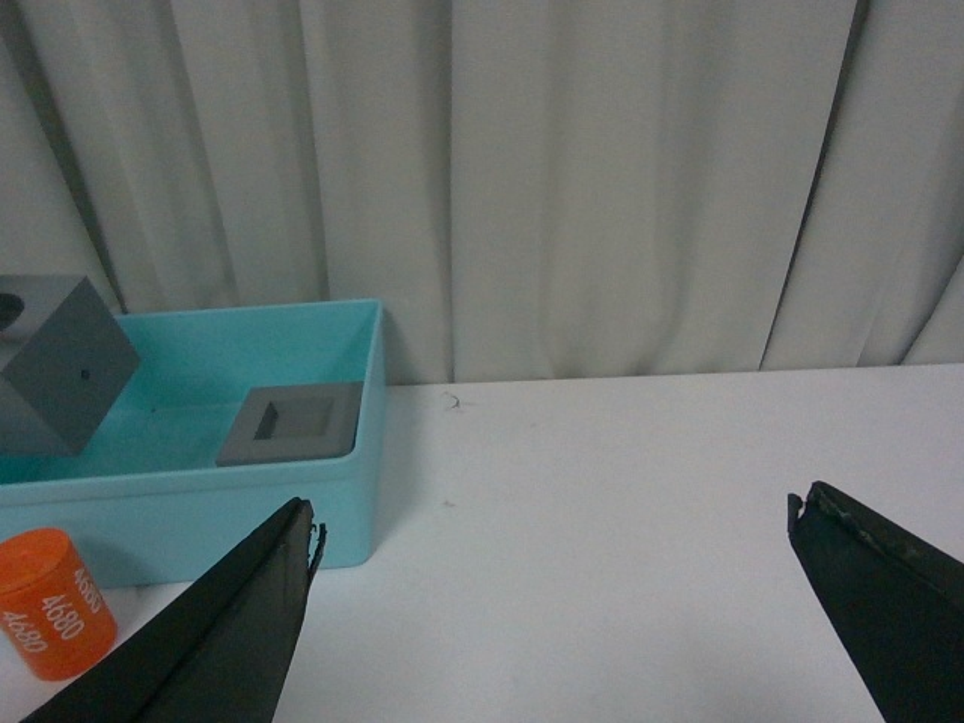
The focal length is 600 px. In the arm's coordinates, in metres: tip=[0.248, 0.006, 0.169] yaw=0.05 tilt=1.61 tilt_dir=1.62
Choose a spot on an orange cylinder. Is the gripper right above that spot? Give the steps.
Orange cylinder: pixel (57, 624)
Going straight down, the gripper lands: below the picture
Offset right in the picture ≈ -0.252 m
Offset up in the picture ≈ 0.149 m
Picture right, in the arm's axes = (cos(yaw), sin(yaw)) = (cos(0.05), sin(0.05)) = (0.999, 0.050)
Picture up, in the arm's axes = (-sin(yaw), cos(yaw)) = (-0.050, 0.999)
Move = offset right × picture right + offset up × picture up = -0.252 × (0.999, 0.050) + 0.149 × (-0.050, 0.999) = (-0.259, 0.136) m
New position = tip + move = (0.248, 0.006) + (-0.259, 0.136) = (-0.011, 0.142) m
Length of the move = √((-0.259)² + 0.136²) = 0.293 m
Lined up (within 0.02 m)? 0.293 ≥ 0.02, so no
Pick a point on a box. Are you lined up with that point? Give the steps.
Box: pixel (152, 512)
Going straight down, the gripper lands: below the picture
Offset right in the picture ≈ -0.217 m
Offset up in the picture ≈ 0.205 m
Picture right, in the arm's axes = (cos(yaw), sin(yaw)) = (cos(0.05), sin(0.05)) = (0.999, 0.050)
Picture up, in the arm's axes = (-sin(yaw), cos(yaw)) = (-0.050, 0.999)
Move = offset right × picture right + offset up × picture up = -0.217 × (0.999, 0.050) + 0.205 × (-0.050, 0.999) = (-0.227, 0.194) m
New position = tip + move = (0.248, 0.006) + (-0.227, 0.194) = (0.021, 0.200) m
Length of the move = √((-0.227)² + 0.194²) = 0.299 m
Lined up (within 0.02 m)? 0.299 ≥ 0.02, so no
